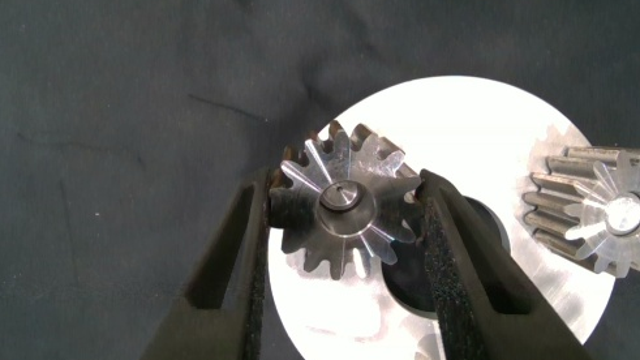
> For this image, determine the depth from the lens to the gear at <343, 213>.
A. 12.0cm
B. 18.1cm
A
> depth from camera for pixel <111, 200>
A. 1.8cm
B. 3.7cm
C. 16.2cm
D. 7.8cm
C
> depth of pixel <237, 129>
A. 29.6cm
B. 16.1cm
B
